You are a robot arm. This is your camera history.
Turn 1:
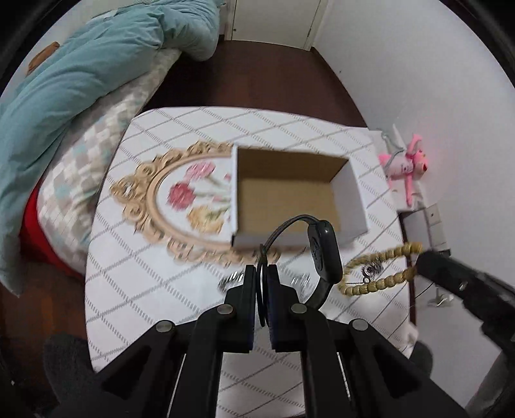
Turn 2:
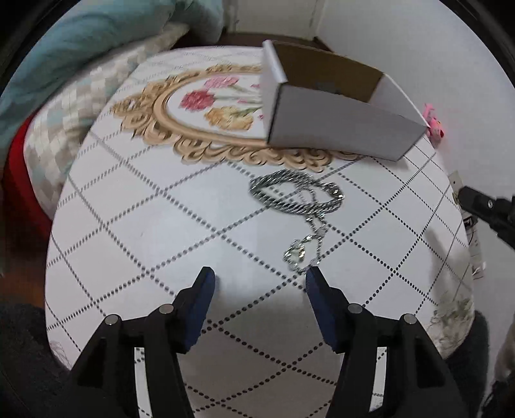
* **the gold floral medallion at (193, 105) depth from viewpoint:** 7.8 inches
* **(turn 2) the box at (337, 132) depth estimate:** 6.6 inches
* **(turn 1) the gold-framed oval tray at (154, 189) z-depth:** 11.1 inches
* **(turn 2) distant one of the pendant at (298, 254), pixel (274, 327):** the pendant at (298, 254)
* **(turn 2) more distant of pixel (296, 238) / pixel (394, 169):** pixel (394, 169)
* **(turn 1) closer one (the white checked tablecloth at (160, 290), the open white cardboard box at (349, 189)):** the white checked tablecloth
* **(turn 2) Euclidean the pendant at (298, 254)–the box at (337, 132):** 4.8 inches
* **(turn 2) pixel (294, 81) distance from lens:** 8.6 inches
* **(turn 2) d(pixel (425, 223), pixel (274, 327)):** 8.3 inches
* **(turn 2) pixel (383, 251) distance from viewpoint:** 6.2 inches
